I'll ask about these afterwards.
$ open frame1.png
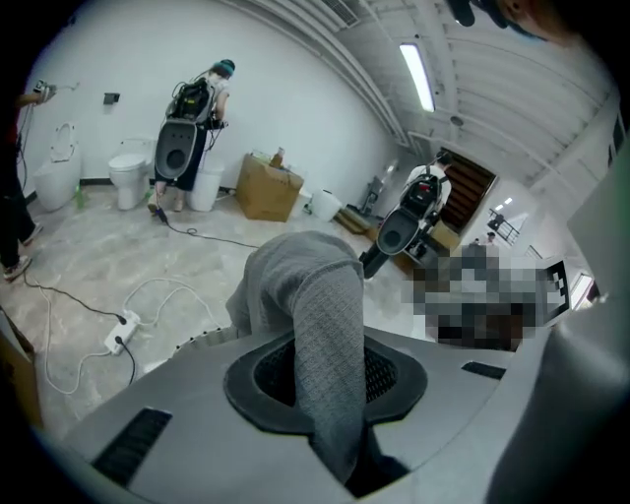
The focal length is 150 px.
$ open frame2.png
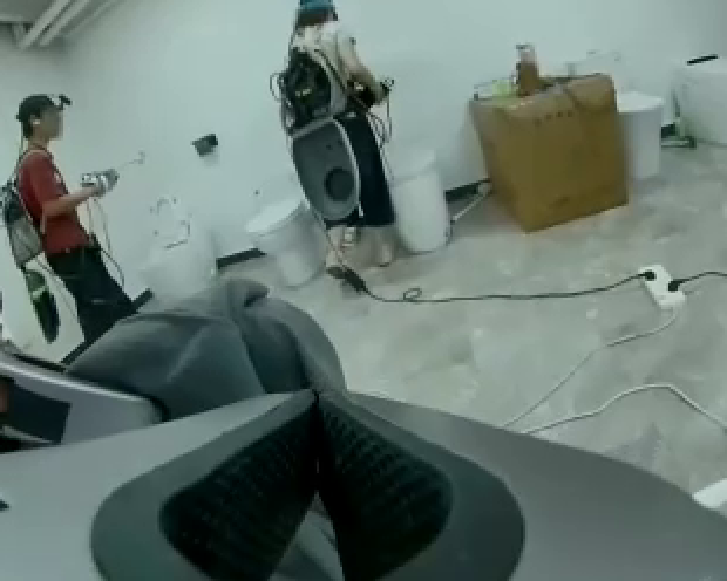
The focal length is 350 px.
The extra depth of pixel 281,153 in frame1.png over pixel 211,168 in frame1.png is 0.6 metres.
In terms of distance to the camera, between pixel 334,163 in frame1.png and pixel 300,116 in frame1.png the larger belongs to pixel 334,163 in frame1.png.
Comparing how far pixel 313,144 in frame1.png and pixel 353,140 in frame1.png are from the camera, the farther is pixel 353,140 in frame1.png.
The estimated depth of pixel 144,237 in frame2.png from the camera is 2.8 metres.
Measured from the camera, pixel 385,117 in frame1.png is 2.3 metres away.
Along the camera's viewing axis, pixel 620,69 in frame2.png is 1.7 metres out.
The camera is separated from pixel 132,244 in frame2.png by 2.7 metres.
